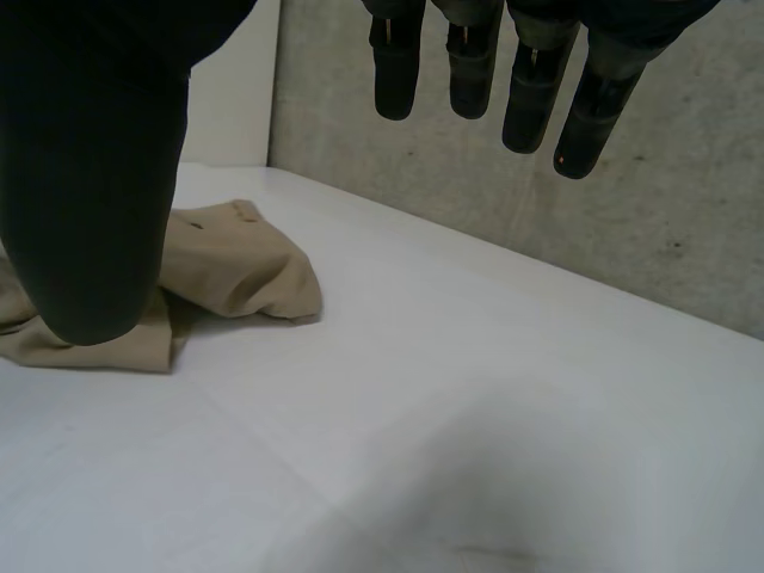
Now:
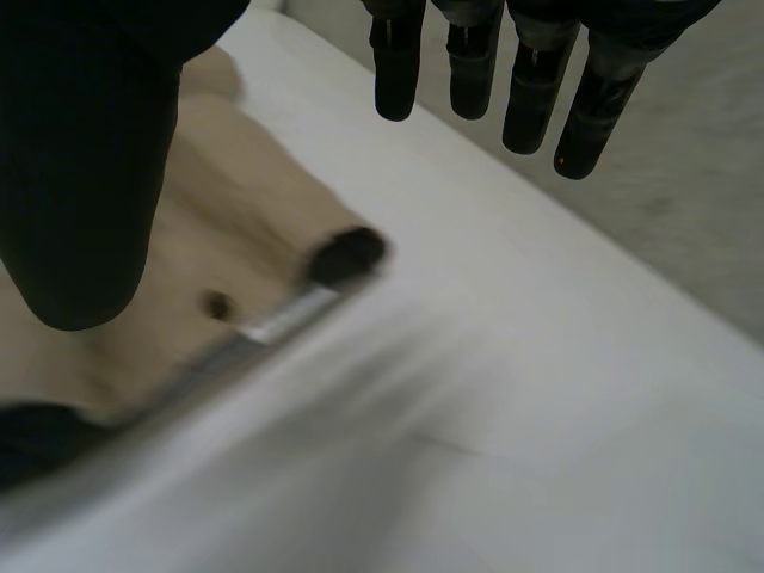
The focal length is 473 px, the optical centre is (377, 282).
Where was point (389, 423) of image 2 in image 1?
[436, 538]
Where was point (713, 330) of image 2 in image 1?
out of view
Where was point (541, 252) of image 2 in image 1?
[573, 318]
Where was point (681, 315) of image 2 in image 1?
[756, 355]
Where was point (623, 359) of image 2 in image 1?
[708, 413]
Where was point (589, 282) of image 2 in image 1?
[636, 338]
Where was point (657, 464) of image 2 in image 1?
out of view
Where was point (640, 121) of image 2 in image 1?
[631, 172]
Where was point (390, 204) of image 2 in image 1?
[398, 301]
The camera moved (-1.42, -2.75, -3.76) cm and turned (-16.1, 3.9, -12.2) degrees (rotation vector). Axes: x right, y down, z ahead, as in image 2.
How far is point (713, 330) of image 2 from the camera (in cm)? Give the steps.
In image 1: out of view, so can't triangulate
Estimated depth ≈ 57.8 cm
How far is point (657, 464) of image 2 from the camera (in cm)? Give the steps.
In image 1: out of view, so can't triangulate
Estimated depth ≈ 33.8 cm
